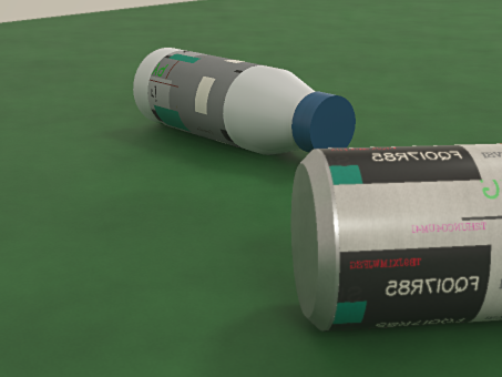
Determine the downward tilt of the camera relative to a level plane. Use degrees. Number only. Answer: 16
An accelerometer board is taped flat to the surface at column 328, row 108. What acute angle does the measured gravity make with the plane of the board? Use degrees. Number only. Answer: 0
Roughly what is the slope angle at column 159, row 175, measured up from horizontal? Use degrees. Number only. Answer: 0
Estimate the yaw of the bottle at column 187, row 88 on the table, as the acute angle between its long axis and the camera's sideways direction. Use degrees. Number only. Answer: 51
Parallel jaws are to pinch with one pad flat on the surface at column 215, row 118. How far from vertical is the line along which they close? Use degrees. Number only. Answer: 80
